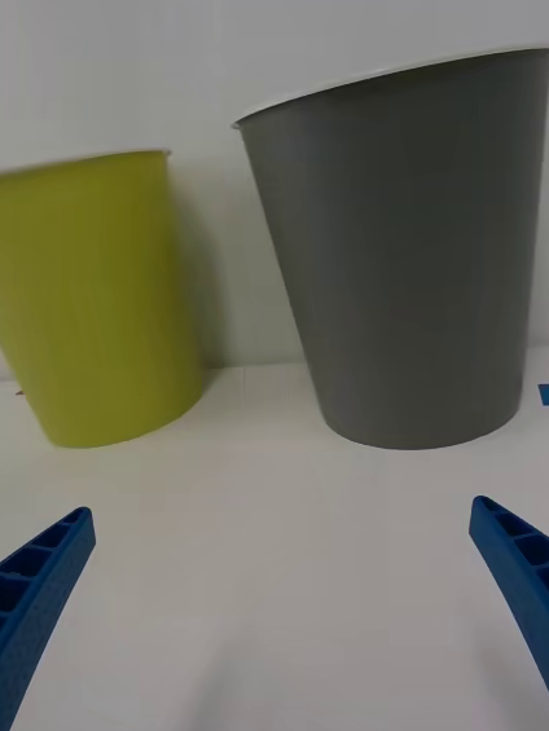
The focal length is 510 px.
(1) Which one is closer up, point (316, 617) or point (224, 136)? Answer in a sentence.
Solution: That's point (316, 617).
(2) Which one is closer up, point (214, 296) or point (545, 154)? Answer in a sentence.
Solution: That's point (545, 154).
(3) Which one is closer up, point (523, 507) or point (251, 5)? Answer in a sentence.
Solution: That's point (523, 507).
(4) So how far away from us is point (361, 265) in this picture in cm? Answer in a sentence.
Solution: I'd say 30.4 cm.
